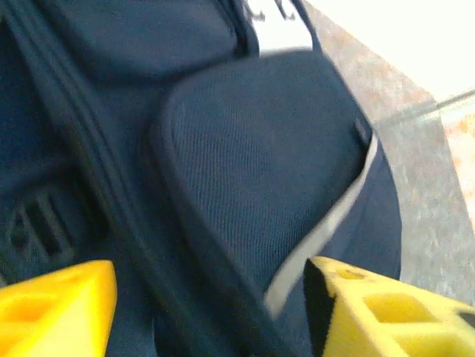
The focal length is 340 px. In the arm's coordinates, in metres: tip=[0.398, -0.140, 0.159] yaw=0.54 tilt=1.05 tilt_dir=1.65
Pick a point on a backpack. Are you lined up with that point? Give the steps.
Backpack: at (154, 43)
Where the gripper would land if lowered vertically: (149, 283)
Gap right in the picture: about -0.002 m
Gap up in the picture: about 0.113 m
Picture right, in the arm's axes = (cos(yaw), sin(yaw)) = (cos(0.54), sin(0.54)) = (0.858, 0.514)
Picture up, in the arm's axes = (-sin(yaw), cos(yaw)) = (-0.514, 0.858)
Move = gap right * picture right + gap up * picture up = -0.002 * (0.858, 0.514) + 0.113 * (-0.514, 0.858) = (-0.060, 0.096) m
New position = tip + move = (0.398, -0.140) + (-0.060, 0.096) = (0.338, -0.044) m
Distance to move = sqrt((-0.060)^2 + 0.096^2) = 0.113 m
Lined up (within 0.02 m)? 0.113 >= 0.02, so no
